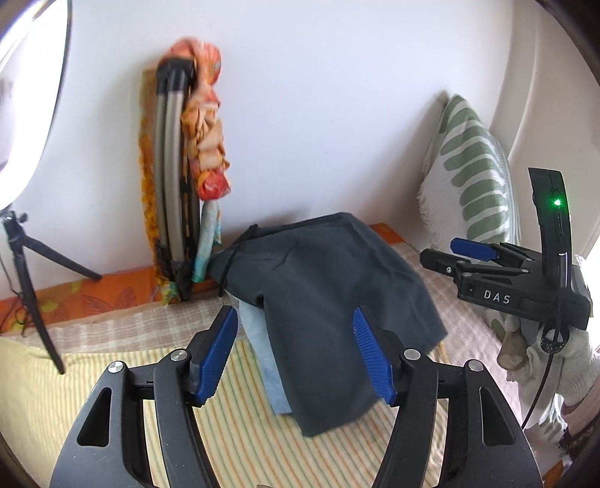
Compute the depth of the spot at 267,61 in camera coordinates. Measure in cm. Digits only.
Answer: 22.1
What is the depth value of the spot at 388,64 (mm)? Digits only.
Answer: 288
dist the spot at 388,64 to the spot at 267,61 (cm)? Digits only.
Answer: 22.8
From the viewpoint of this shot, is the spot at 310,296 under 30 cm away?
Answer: yes
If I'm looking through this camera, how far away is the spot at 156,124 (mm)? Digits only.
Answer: 180
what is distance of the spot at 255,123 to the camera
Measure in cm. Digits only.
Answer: 27.7
